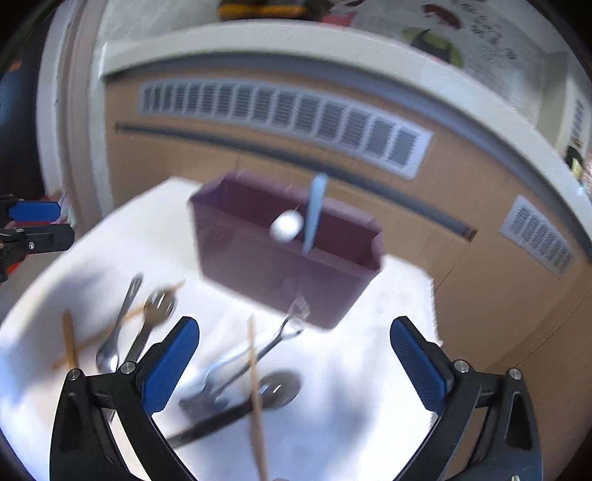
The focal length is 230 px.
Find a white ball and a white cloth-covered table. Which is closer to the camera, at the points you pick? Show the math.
White ball: at (287, 226), depth ≈ 18.5 cm
White cloth-covered table: at (370, 437), depth ≈ 15.0 cm
Compare the depths: 15.0 < 18.5
Answer: white cloth-covered table
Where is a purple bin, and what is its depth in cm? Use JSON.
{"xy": [281, 273], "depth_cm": 20.7}
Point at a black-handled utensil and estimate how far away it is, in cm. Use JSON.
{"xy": [211, 422], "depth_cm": 14.3}
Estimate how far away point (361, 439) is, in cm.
14.9
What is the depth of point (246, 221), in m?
0.27
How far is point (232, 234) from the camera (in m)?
0.20
